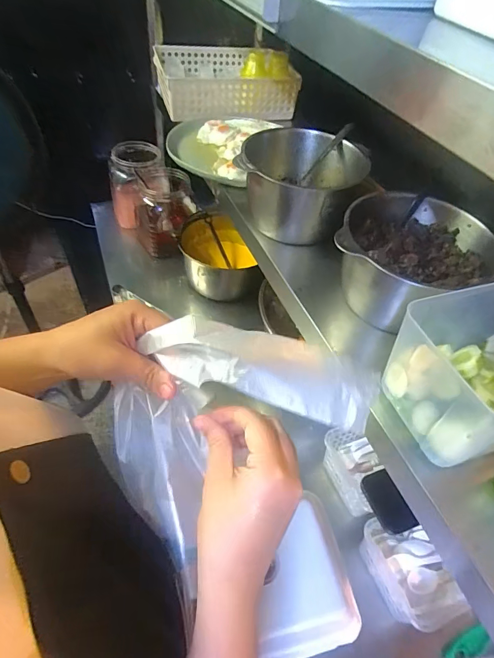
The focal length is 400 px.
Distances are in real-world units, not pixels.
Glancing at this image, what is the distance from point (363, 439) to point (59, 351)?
526 mm

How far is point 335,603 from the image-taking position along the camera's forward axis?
0.42 metres

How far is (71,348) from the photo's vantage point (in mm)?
315

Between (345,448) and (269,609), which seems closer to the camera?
(269,609)

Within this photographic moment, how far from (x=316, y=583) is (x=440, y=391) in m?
0.25

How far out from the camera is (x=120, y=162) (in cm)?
93.3

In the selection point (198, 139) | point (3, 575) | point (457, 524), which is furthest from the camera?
point (198, 139)

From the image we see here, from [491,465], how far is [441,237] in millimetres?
269

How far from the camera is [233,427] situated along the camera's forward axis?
0.32 m

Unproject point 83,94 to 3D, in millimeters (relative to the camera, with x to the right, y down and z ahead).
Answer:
(-405, -580, 980)

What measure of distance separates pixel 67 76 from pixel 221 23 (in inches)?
15.07

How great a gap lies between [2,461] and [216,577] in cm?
15.3

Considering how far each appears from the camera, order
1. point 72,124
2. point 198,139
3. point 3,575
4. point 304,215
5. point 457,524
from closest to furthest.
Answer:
point 3,575
point 457,524
point 304,215
point 198,139
point 72,124

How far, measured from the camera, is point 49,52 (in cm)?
91.2

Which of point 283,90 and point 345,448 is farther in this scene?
point 283,90

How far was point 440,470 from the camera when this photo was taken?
1.269 ft

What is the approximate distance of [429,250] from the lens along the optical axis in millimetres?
479

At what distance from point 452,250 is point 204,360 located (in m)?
0.36

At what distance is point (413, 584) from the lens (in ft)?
1.72

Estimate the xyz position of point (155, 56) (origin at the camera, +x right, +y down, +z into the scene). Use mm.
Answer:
(-183, -546, 794)

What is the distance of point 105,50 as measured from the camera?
35.01 inches

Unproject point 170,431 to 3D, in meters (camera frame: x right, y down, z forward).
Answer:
(-0.061, 0.081, 0.316)
